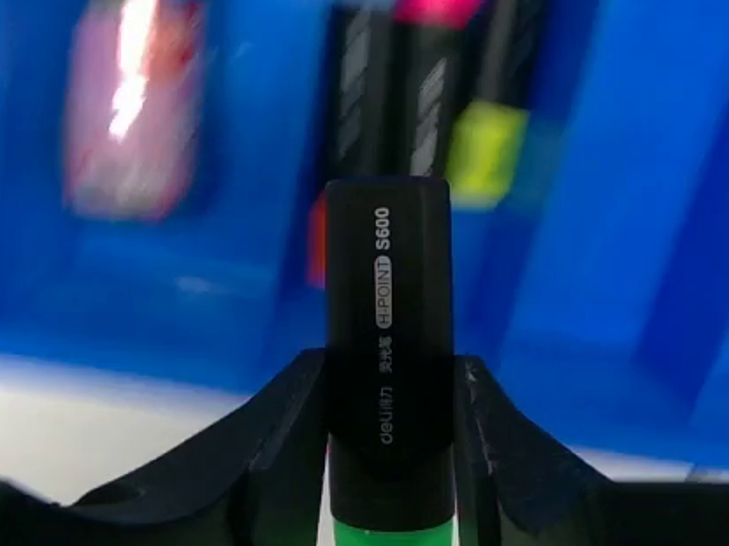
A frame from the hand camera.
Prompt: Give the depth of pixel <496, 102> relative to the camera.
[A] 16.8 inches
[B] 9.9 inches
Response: [B]

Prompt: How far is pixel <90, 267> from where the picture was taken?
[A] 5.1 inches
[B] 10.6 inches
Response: [B]

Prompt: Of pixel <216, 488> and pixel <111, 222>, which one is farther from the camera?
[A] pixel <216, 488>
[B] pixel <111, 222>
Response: [B]

